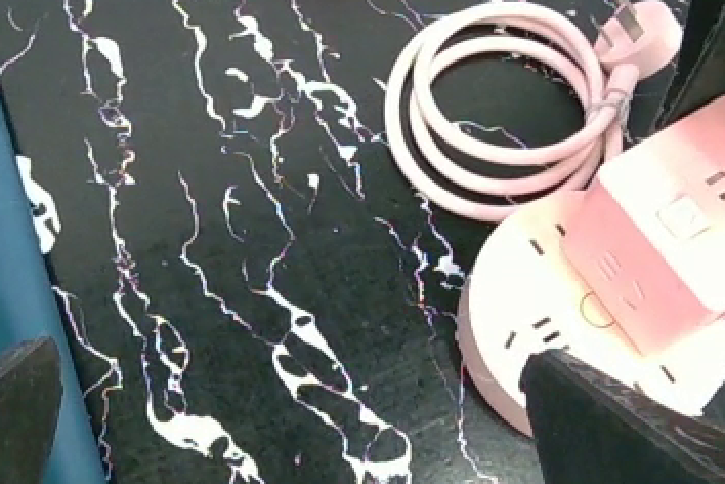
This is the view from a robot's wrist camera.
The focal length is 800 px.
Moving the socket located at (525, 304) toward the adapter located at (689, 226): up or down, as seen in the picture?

up

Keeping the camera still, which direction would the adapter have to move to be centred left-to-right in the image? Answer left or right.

left

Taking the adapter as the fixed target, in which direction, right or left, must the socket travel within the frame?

right

